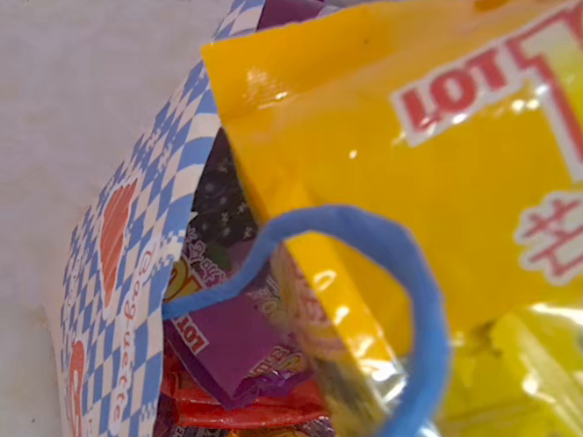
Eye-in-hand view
From where the picture was taken, the spot at pixel [104, 126] is about 50.9 cm away.
The estimated depth of the spot at pixel [253, 63] from the camera is 12.2 cm.
The estimated depth of the spot at pixel [286, 140] from the camera is 10.7 cm.
The distance between the lens and the spot at pixel [349, 172] is 10.3 cm.
The spot at pixel [346, 143] appears at a camera distance of 10.5 cm.
The straight-line distance between the spot at pixel [346, 143] and the spot at pixel [456, 72] is 2.0 cm.
